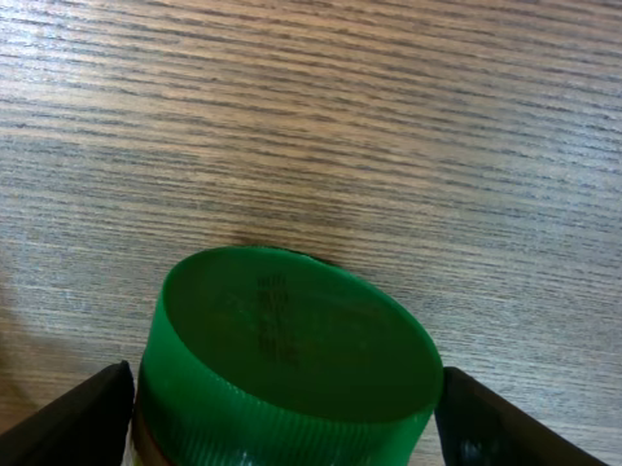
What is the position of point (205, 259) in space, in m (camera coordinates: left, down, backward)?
(0.028, 0.007, -0.109)

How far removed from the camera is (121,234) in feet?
0.40

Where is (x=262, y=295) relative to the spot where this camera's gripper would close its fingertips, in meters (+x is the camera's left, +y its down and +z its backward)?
(0.005, -0.020, -0.004)

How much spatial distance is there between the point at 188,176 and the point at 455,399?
3.40 inches

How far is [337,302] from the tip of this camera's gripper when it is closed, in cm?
2.5

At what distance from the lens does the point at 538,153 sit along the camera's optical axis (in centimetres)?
12.5

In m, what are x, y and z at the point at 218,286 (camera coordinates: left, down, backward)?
(0.022, 0.013, -0.097)

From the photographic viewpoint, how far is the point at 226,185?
11.9 centimetres

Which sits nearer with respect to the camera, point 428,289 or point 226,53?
point 226,53

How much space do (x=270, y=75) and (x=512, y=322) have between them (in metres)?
0.11

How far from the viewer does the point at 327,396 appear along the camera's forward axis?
73 millimetres

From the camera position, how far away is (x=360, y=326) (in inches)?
3.89

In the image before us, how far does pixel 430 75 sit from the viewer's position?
0.375ft

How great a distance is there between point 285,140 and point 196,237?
39 millimetres

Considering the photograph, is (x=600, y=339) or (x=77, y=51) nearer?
(x=77, y=51)

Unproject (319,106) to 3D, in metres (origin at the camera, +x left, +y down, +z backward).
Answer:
(-0.002, -0.034, -0.114)

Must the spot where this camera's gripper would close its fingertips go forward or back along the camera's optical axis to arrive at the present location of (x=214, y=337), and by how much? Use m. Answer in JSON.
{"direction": "back", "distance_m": 0.017}

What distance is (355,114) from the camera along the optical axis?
116mm

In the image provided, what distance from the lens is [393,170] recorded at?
0.401ft

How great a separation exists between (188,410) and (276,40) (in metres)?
0.09

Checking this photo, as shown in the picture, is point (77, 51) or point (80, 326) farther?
point (80, 326)

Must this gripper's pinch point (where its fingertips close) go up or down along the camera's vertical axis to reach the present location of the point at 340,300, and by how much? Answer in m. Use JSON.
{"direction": "up", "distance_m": 0.017}

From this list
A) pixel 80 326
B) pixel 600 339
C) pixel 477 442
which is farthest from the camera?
pixel 600 339

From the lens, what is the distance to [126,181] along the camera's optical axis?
11.6 cm

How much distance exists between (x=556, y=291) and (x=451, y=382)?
7.6 cm

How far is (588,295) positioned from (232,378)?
0.423 ft

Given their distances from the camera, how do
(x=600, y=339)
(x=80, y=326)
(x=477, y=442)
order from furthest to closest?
(x=600, y=339) > (x=80, y=326) > (x=477, y=442)
